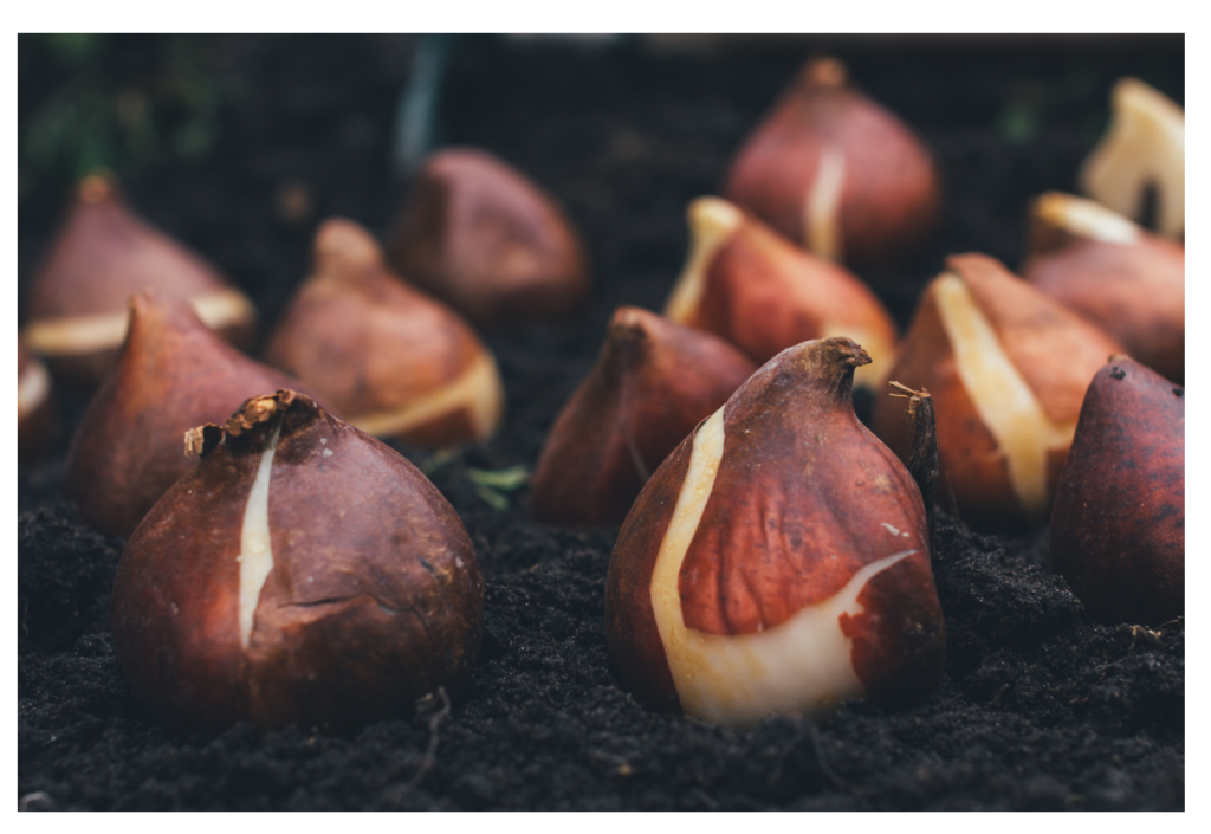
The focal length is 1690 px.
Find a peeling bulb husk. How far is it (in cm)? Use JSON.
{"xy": [776, 556], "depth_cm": 19.3}
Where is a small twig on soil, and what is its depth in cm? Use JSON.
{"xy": [432, 743], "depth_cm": 19.3}
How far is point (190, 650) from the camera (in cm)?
19.5
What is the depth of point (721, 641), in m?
0.194
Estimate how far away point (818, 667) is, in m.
0.194
